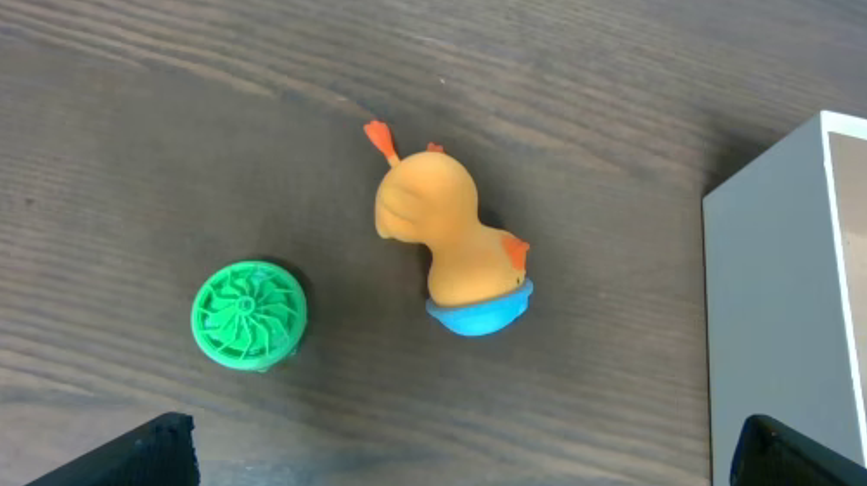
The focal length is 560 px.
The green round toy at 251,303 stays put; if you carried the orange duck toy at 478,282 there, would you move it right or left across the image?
Left.
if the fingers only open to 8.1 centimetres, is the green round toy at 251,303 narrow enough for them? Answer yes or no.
Yes.
